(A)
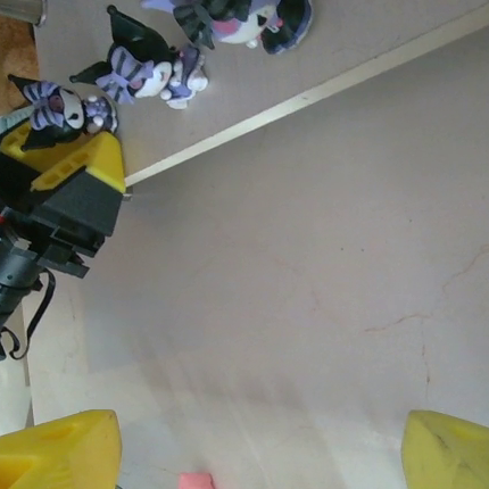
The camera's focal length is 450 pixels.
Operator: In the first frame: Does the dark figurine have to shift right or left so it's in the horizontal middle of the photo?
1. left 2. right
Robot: 2
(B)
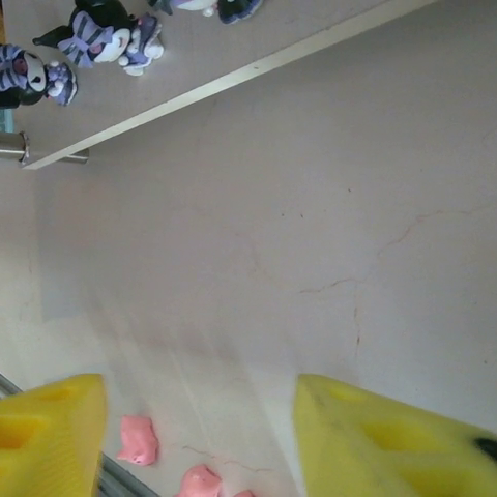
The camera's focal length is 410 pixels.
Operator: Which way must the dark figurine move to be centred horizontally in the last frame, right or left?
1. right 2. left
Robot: 1
